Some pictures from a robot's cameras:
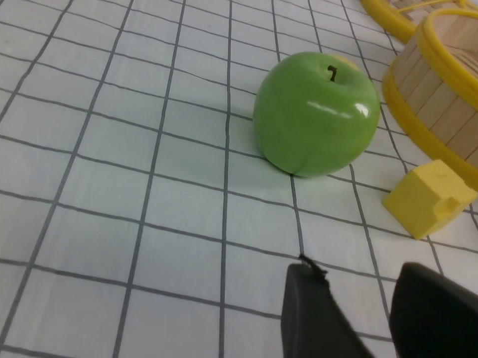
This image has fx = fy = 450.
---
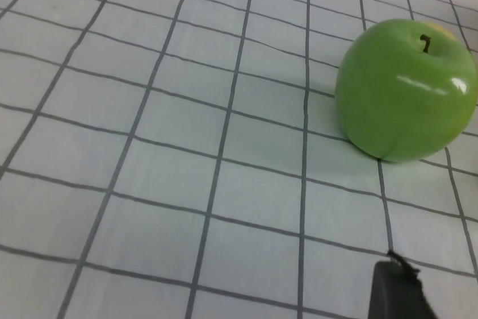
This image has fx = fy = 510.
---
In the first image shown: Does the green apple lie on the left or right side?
right

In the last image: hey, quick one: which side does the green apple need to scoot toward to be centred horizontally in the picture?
left

